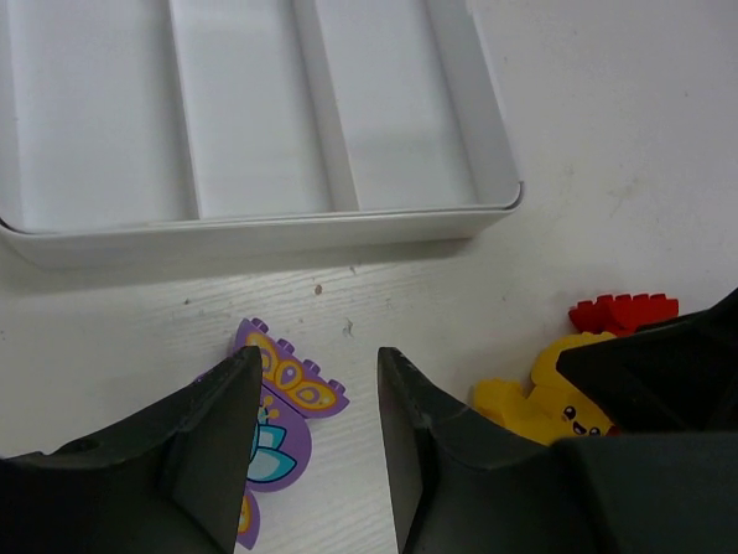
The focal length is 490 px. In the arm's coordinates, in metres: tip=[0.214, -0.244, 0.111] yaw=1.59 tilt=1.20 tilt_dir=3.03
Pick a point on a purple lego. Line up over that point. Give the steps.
Purple lego: pixel (285, 383)
Where the gripper would land: (277, 387)
Gap right in the picture ≈ 0.004 m
Gap up in the picture ≈ 0.001 m
Picture right, in the arm's axes = (cos(yaw), sin(yaw)) = (cos(1.59), sin(1.59)) = (-0.019, 1.000)
Picture up, in the arm's axes = (-sin(yaw), cos(yaw)) = (-1.000, -0.019)
Move = gap right × picture right + gap up × picture up = 0.004 × (-0.019, 1.000) + 0.001 × (-1.000, -0.019) = (-0.001, 0.004) m
New position = tip + move = (0.214, -0.244) + (-0.001, 0.004) = (0.213, -0.240) m
Distance to move = √((-0.001)² + 0.004²) = 0.004 m
Lined up to begin with (within 0.02 m)? 0.004 < 0.02, so yes
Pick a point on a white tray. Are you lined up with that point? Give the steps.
White tray: pixel (256, 234)
Where the gripper would land: (277, 387)
Gap right in the picture ≈ -0.013 m
Gap up in the picture ≈ 0.071 m
Picture right, in the arm's axes = (cos(yaw), sin(yaw)) = (cos(1.59), sin(1.59)) = (-0.019, 1.000)
Picture up, in the arm's axes = (-sin(yaw), cos(yaw)) = (-1.000, -0.019)
Move = gap right × picture right + gap up × picture up = -0.013 × (-0.019, 1.000) + 0.071 × (-1.000, -0.019) = (-0.071, -0.014) m
New position = tip + move = (0.214, -0.244) + (-0.071, -0.014) = (0.143, -0.258) m
Distance to move = √((-0.071)² + (-0.014)²) = 0.072 m
Lined up (within 0.02 m)? 0.072 ≥ 0.02, so no
